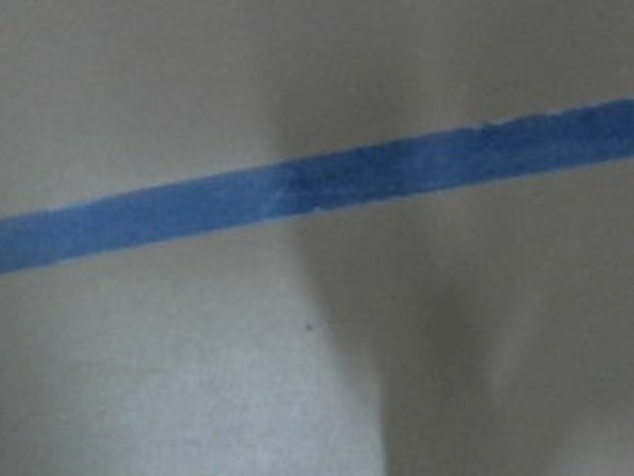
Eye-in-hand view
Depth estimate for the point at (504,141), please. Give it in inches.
Its depth is about 6.3 inches.
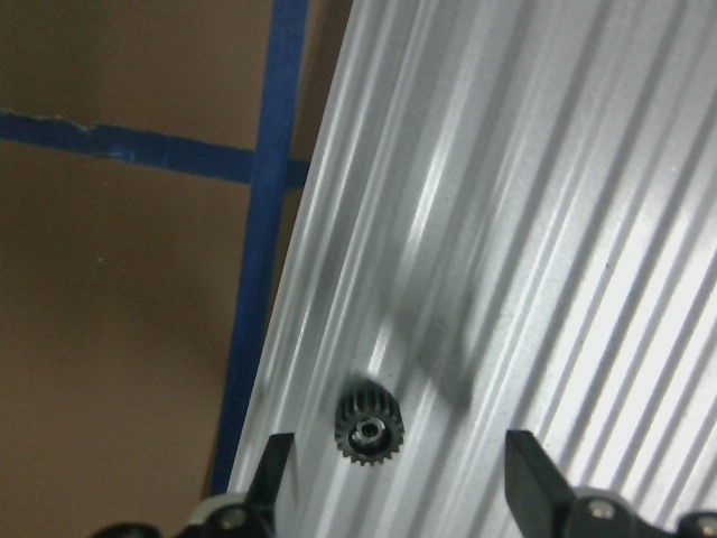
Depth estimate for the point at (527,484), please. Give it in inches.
Its depth is about 4.8 inches.
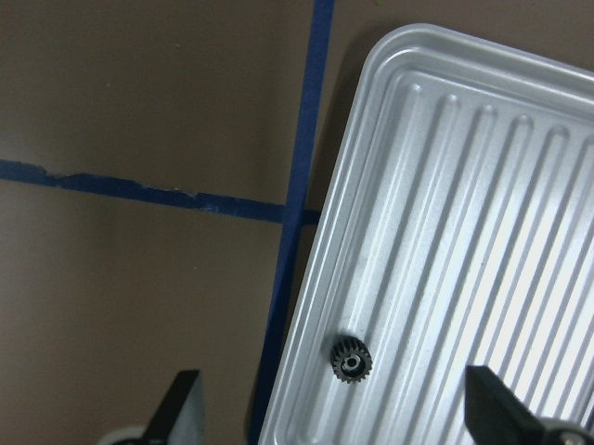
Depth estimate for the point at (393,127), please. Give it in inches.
Its depth is about 8.8 inches.
